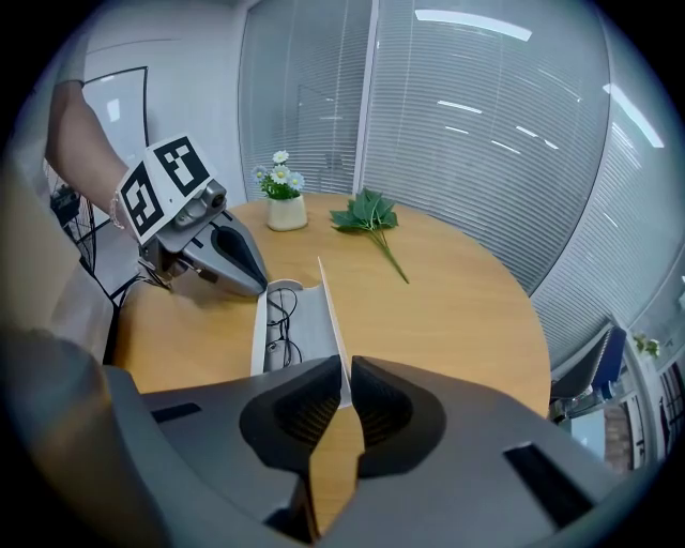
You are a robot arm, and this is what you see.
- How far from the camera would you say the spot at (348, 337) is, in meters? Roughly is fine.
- 0.19 m
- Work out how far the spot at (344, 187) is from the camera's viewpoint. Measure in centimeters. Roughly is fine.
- 87 cm
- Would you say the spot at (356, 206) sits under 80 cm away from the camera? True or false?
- true
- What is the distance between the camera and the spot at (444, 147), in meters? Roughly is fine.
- 0.53 m
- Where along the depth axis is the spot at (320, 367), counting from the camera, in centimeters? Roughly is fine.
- 9 cm
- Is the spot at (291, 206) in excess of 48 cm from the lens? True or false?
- false
